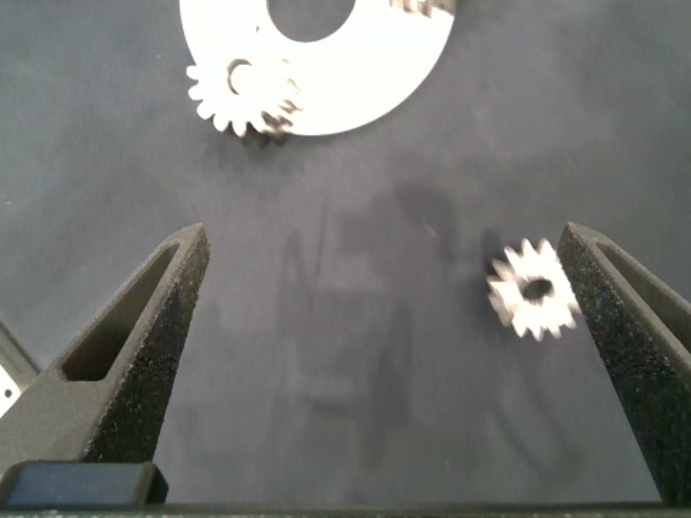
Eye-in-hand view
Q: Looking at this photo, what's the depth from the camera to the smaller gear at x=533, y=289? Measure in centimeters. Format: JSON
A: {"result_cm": 21}
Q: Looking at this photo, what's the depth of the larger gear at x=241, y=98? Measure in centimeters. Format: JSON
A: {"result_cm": 24}
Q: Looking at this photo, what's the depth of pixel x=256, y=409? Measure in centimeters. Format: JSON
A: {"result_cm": 26}
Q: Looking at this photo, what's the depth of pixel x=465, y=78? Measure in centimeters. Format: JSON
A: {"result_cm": 23}
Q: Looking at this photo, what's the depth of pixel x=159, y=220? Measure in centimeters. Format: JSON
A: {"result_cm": 26}
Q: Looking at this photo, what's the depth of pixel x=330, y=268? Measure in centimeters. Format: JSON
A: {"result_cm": 25}
